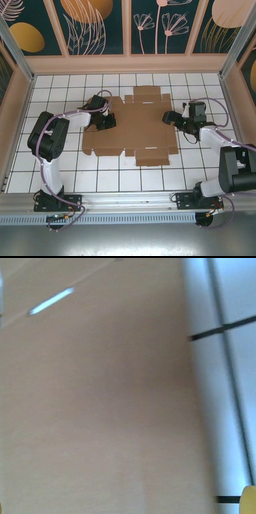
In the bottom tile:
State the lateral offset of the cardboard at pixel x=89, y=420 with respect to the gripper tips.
Roughly 2.2 centimeters left for the cardboard at pixel x=89, y=420.
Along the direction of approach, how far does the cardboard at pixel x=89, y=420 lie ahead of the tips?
Roughly 10.4 centimeters.
